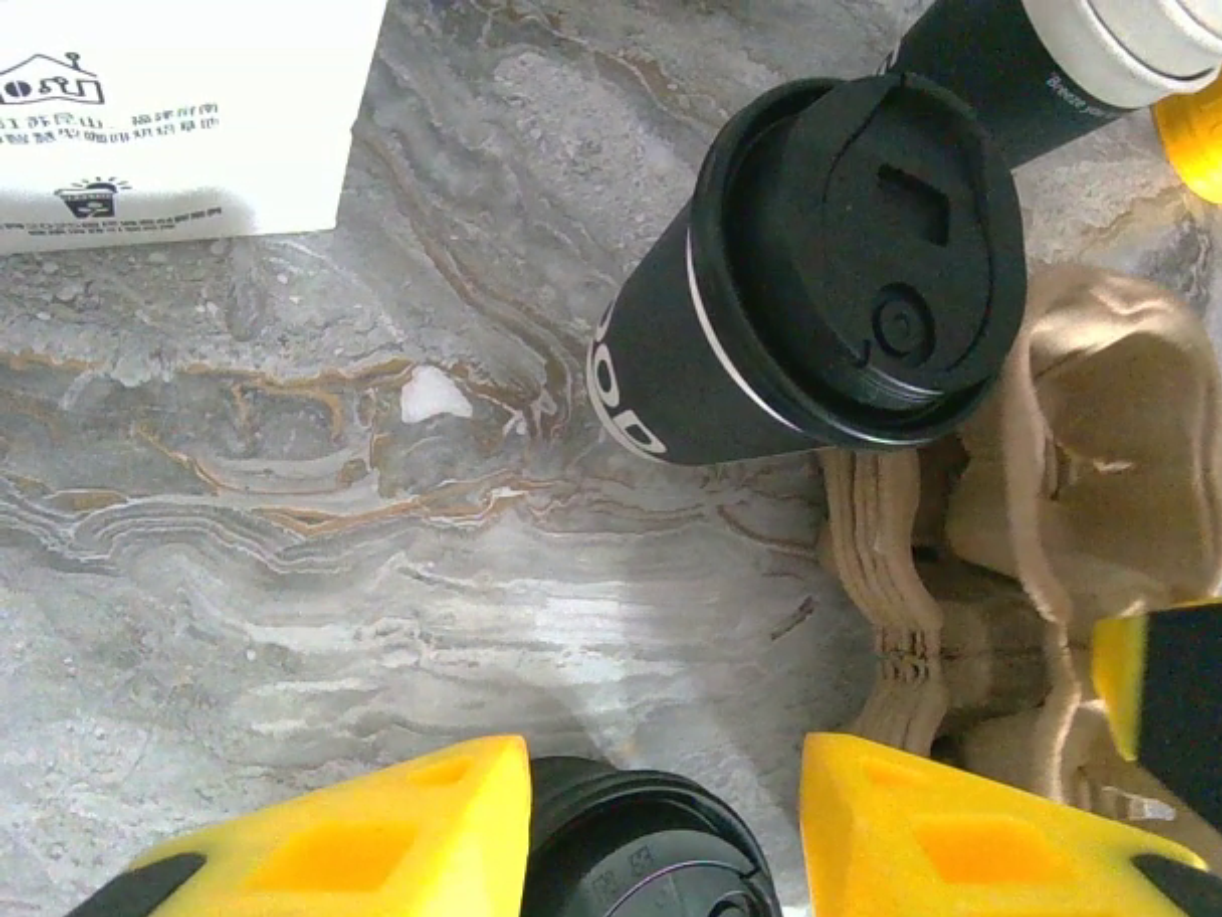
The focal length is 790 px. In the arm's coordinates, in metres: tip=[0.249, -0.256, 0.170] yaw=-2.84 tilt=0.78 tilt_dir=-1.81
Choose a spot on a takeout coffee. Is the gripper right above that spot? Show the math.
Takeout coffee: pixel (827, 262)
Where the gripper would land: (424, 703)
Gap right in the image ≈ 0.052 m
Gap up in the image ≈ 0.092 m
Image right, in the arm's axes = (cos(yaw), sin(yaw)) = (cos(-2.84), sin(-2.84)) = (-0.955, -0.297)
Image up, in the arm's axes = (-sin(yaw), cos(yaw)) = (0.297, -0.955)
Move = gap right * image right + gap up * image up = 0.052 * (-0.955, -0.297) + 0.092 * (0.297, -0.955) = (-0.022, -0.103) m
New position = tip + move = (0.249, -0.256) + (-0.022, -0.103) = (0.227, -0.359) m
Distance to move = sqrt((-0.022)^2 + (-0.103)^2) = 0.105 m
Lined up (within 0.02 m)? 0.105 >= 0.02, so no
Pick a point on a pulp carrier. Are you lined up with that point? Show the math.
Pulp carrier: pixel (1096, 463)
Where the gripper would land: (424, 703)
Gap right in the image ≈ 0.212 m
Gap up in the image ≈ 0.078 m
Image right, in the arm's axes = (cos(yaw), sin(yaw)) = (cos(-2.84), sin(-2.84)) = (-0.955, -0.297)
Image up, in the arm's axes = (-sin(yaw), cos(yaw)) = (0.297, -0.955)
Move = gap right * image right + gap up * image up = 0.212 * (-0.955, -0.297) + 0.078 * (0.297, -0.955) = (-0.179, -0.137) m
New position = tip + move = (0.249, -0.256) + (-0.179, -0.137) = (0.070, -0.393) m
Distance to move = sqrt((-0.179)^2 + (-0.137)^2) = 0.225 m
Lined up (within 0.02 m)? 0.225 >= 0.02, so no
